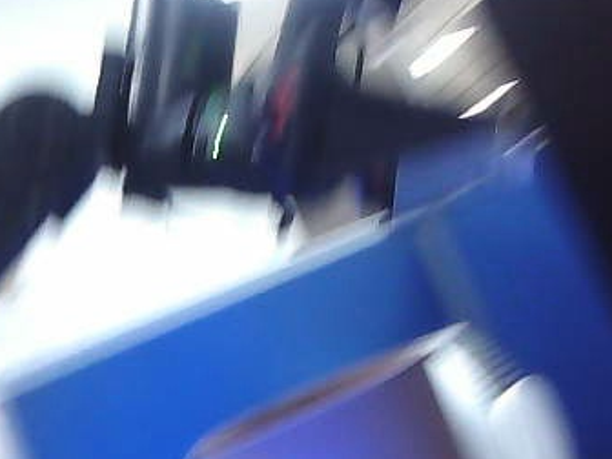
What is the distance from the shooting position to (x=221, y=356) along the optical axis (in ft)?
3.096

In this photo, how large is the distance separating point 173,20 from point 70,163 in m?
0.094

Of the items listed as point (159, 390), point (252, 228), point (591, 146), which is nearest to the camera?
point (591, 146)

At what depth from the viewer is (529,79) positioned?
69.1 centimetres

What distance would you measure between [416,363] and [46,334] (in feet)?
5.588

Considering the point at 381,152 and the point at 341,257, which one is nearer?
the point at 381,152

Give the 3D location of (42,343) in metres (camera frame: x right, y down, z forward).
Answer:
(-0.676, 0.292, 2.067)

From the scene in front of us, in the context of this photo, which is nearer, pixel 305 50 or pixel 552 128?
pixel 305 50

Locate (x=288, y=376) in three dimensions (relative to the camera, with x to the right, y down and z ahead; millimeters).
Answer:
(-20, 173, 974)

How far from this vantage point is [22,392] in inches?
32.86

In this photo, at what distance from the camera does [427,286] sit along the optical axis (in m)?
1.096

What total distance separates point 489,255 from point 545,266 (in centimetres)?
8.4

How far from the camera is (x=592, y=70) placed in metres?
0.642

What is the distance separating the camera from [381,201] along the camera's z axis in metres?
0.441

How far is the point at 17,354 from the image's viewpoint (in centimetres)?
203.9

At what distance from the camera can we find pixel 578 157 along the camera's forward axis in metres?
0.678

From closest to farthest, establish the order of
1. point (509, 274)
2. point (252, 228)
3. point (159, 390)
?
point (159, 390) < point (509, 274) < point (252, 228)

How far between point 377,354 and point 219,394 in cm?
21.7

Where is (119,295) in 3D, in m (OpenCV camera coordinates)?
(-0.498, 0.177, 2.169)

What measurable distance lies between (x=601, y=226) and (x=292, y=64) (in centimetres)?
40.3

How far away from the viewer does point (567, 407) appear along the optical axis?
100.3cm

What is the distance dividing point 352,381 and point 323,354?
0.313 meters
